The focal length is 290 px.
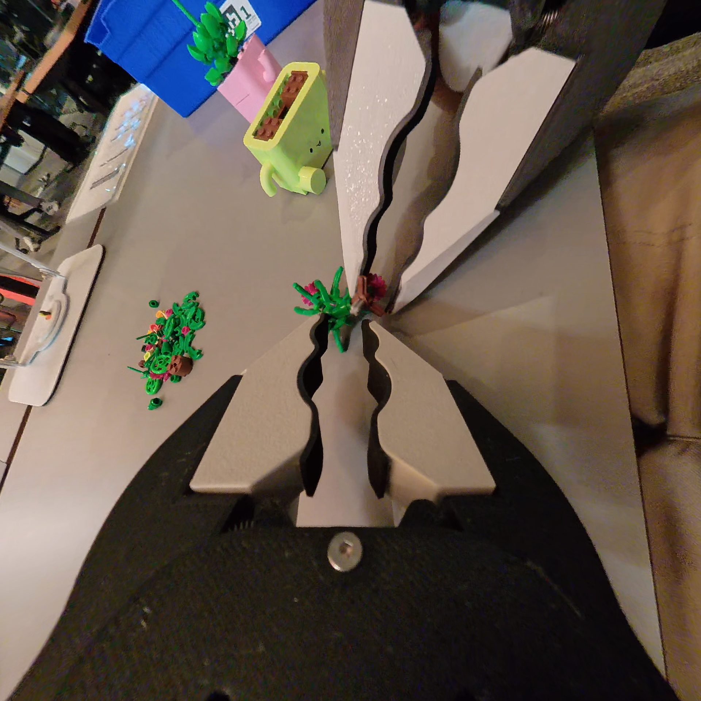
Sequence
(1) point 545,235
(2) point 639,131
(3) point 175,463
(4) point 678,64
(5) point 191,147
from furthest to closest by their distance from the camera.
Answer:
1. (4) point 678,64
2. (5) point 191,147
3. (2) point 639,131
4. (1) point 545,235
5. (3) point 175,463

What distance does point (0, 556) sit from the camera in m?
0.31

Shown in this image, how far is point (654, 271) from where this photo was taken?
14.8 cm

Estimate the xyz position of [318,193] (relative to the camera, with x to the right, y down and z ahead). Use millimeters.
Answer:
(-23, -114, 213)

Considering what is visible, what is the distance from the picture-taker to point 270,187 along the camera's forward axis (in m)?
0.21

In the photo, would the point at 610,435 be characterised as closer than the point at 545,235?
Yes

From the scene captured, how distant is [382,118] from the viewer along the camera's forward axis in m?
0.10

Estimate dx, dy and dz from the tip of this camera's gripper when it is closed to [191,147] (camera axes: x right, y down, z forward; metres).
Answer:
(-0.193, -0.232, 0.205)

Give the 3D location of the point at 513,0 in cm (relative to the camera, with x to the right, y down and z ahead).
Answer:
(4.6, -9.9, 8.3)

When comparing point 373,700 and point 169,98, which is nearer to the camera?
point 373,700

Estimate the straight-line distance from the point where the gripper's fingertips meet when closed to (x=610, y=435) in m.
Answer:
0.11

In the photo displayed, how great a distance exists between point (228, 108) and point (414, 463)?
16.95 inches

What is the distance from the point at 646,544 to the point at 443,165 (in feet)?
0.62

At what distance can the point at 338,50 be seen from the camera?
99 mm

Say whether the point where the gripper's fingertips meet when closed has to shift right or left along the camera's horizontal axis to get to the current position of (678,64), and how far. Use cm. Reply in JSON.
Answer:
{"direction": "right", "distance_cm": 80.4}

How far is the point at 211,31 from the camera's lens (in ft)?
0.67

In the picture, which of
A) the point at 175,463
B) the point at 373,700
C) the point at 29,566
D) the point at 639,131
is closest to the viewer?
the point at 373,700

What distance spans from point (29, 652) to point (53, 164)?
652.1 cm

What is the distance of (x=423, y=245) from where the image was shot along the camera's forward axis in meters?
0.12

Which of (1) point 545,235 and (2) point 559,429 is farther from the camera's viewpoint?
(1) point 545,235

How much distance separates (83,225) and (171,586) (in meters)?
0.66

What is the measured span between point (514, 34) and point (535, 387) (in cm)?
11.7

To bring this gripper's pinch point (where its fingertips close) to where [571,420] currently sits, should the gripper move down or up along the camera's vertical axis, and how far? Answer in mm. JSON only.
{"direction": "down", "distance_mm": 41}

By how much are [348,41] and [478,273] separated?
3.98 inches

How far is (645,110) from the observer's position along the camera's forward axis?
0.16 metres

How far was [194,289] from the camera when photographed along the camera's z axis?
0.27m

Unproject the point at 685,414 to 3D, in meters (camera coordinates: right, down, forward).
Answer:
(0.147, 0.028, 0.129)
